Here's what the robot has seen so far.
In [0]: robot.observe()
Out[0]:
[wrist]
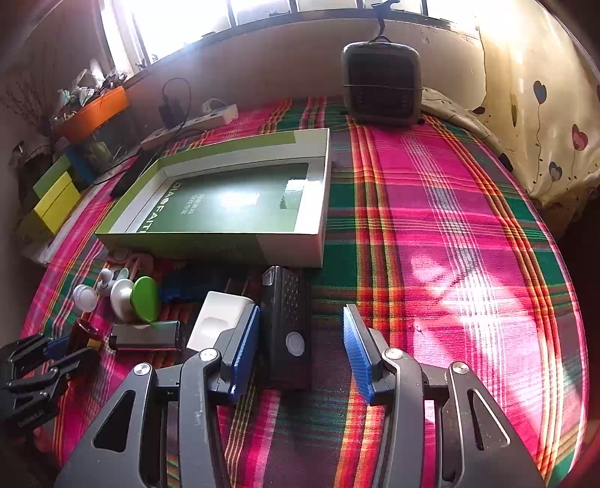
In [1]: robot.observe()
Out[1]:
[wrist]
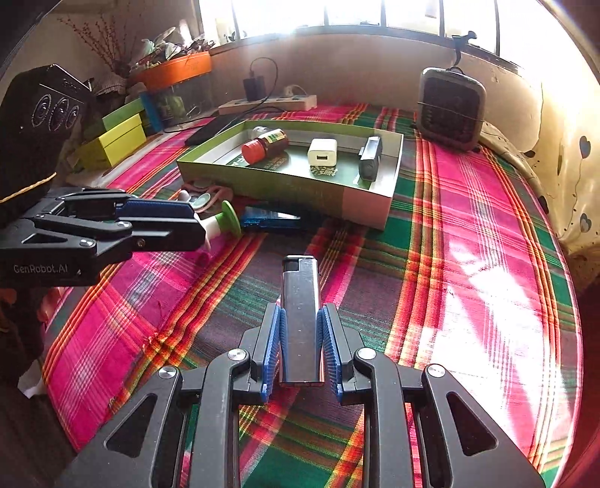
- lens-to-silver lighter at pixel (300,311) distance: 120 millimeters.
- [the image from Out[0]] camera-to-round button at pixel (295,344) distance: 110 millimeters.
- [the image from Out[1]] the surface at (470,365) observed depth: 102 millimeters.
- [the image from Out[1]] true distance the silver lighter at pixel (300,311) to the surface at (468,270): 137 millimeters.
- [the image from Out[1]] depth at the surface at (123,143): 439 millimeters.
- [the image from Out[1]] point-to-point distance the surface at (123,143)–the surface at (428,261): 704 millimeters.
